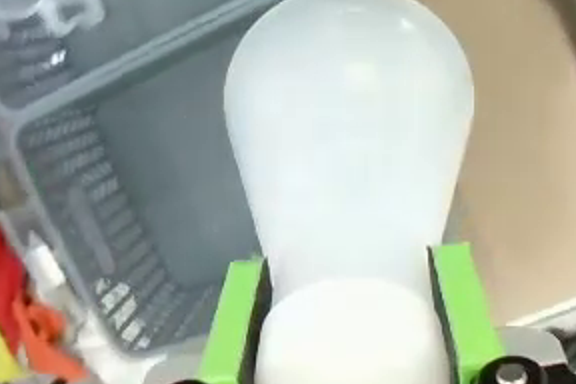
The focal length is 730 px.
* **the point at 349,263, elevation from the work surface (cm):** 48.0
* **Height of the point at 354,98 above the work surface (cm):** 43.0
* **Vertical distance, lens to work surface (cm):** 61.0
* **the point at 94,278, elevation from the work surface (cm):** 11.4
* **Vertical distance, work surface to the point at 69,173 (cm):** 7.7
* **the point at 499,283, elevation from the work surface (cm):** 0.0
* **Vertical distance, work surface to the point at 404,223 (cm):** 46.3
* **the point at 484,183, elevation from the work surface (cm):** 0.0
